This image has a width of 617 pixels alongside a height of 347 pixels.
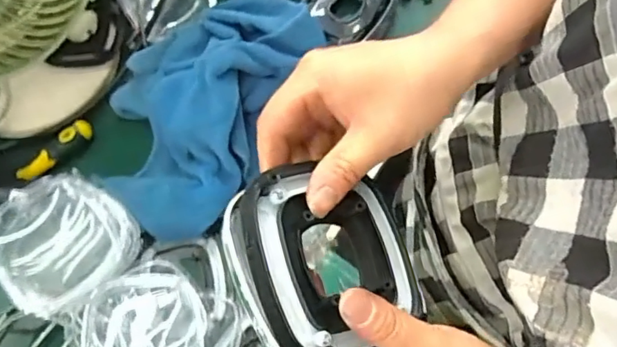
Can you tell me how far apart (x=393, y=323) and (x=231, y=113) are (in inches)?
12.60

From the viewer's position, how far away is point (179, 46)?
23.23 inches

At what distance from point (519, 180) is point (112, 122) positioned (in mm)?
436

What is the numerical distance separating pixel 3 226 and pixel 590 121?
1.517ft

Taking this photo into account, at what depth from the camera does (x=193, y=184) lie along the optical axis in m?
0.539

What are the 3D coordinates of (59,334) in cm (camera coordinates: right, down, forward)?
(-23.9, 15.5, 51.6)

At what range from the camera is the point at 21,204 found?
1.576 feet

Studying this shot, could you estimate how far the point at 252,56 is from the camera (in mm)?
564

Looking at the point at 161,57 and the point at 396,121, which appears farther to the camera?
the point at 161,57

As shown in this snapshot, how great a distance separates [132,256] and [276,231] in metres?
0.246

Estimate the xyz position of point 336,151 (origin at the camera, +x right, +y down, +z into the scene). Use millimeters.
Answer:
(14, -11, 293)

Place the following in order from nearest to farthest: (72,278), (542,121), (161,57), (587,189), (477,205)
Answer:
1. (587,189)
2. (542,121)
3. (477,205)
4. (72,278)
5. (161,57)

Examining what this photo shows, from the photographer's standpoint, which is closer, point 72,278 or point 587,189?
point 587,189

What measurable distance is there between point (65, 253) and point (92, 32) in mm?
261

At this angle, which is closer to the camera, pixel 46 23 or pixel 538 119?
pixel 538 119

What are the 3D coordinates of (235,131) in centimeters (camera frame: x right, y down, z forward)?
(-7.1, -4.0, 54.3)

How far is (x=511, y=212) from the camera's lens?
32.9 centimetres

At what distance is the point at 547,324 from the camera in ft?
0.864

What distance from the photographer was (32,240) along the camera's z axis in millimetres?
472

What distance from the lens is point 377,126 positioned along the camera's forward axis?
0.951 ft

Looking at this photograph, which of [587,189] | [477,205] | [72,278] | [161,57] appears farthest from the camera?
[161,57]

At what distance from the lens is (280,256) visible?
283 mm

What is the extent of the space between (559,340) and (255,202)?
0.160 m
